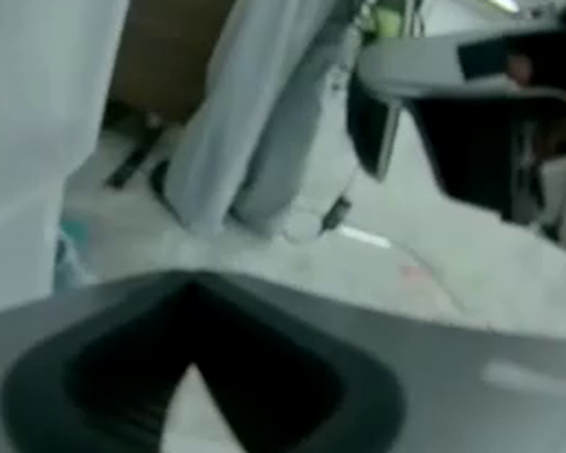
[INFO] the spot at (397, 84) depth from viewpoint: 0.160 m
[INFO] the spot at (318, 1) camera depth: 0.634 m
[INFO] camera-to-spot at (142, 84) distance: 0.923 m
[INFO] the spot at (199, 38) depth estimate: 0.847 m
